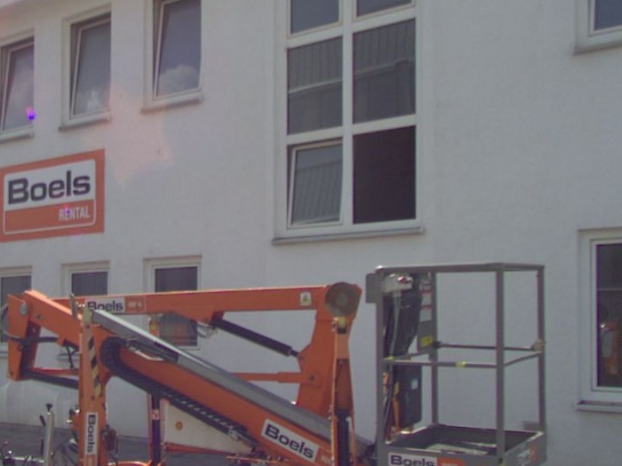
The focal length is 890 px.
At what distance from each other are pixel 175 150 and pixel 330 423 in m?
5.17

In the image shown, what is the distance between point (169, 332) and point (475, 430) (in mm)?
2081

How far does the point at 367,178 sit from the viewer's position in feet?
39.6

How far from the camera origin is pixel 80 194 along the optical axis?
1065 centimetres

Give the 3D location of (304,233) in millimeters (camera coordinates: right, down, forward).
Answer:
(-91, -2, 9114)

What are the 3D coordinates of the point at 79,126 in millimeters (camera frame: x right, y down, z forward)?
(-2840, -1307, 10799)

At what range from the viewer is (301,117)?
930cm

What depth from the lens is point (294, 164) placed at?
947cm

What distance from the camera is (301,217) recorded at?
9245 millimetres

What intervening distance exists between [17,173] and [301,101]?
163 inches

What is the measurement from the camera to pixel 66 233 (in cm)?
1075

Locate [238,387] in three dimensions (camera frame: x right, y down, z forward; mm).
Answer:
(-474, 986, 5844)

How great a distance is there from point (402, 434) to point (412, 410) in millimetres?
613

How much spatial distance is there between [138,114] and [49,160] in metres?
1.52

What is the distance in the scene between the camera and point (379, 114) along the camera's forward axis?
29.2 feet

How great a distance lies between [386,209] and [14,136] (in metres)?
5.34

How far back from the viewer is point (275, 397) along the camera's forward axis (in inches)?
229

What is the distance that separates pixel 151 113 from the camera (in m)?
10.2
